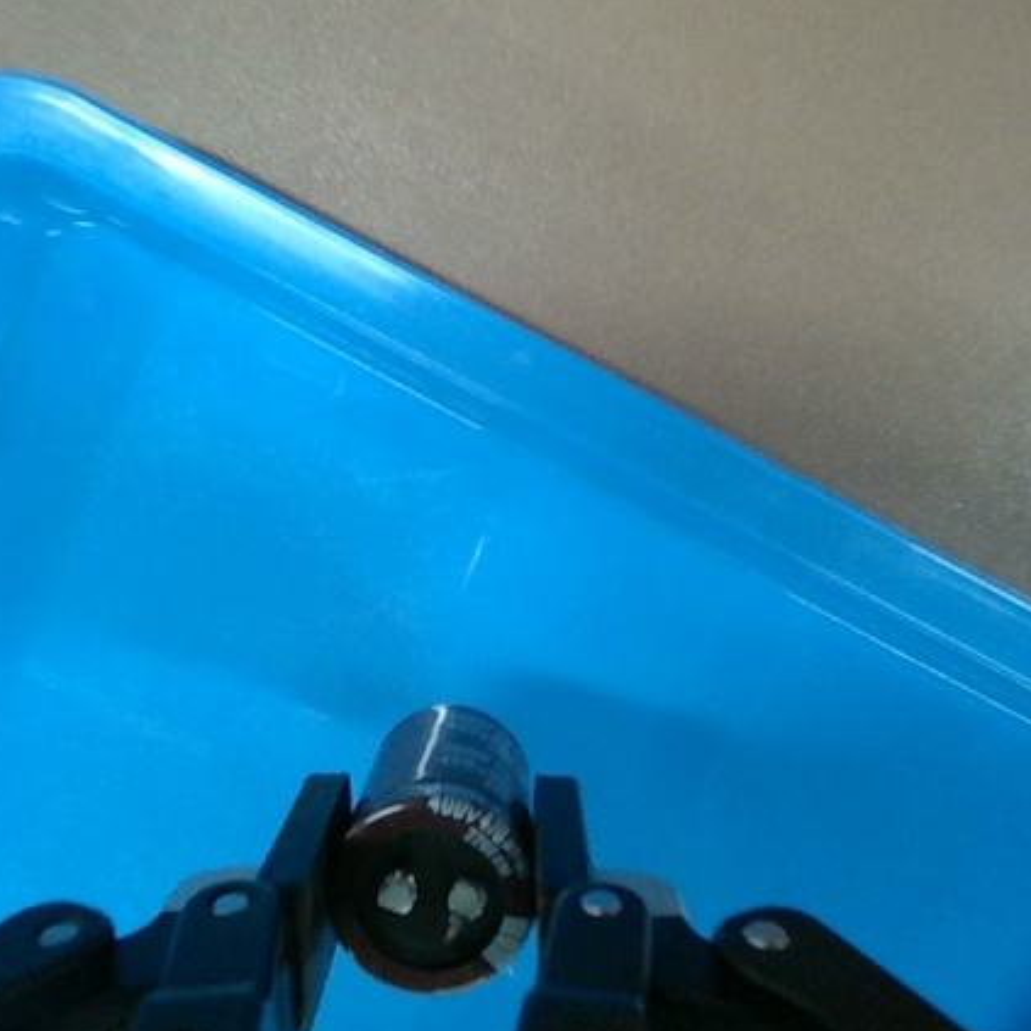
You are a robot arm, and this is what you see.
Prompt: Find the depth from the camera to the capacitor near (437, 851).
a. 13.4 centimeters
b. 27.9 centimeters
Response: a

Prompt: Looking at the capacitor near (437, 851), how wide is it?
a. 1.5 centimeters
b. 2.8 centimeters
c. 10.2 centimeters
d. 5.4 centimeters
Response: b

